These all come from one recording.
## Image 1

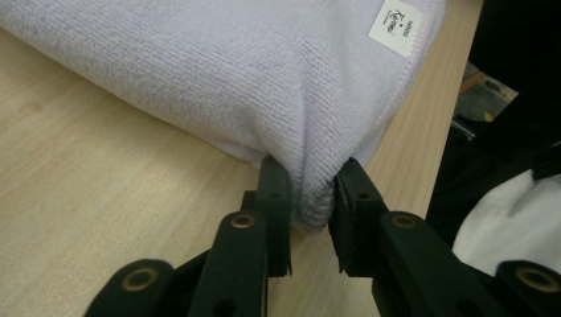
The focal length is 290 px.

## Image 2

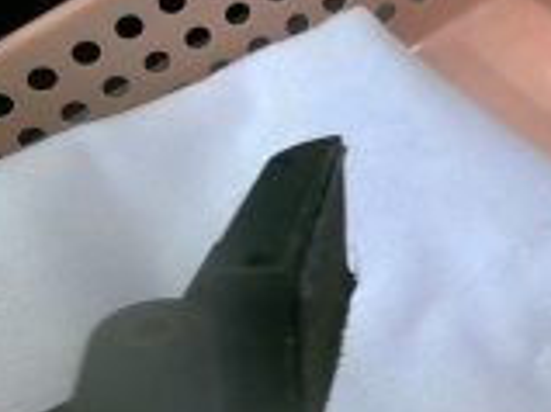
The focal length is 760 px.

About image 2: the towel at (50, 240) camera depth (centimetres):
21
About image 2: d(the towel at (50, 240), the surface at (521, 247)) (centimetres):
12
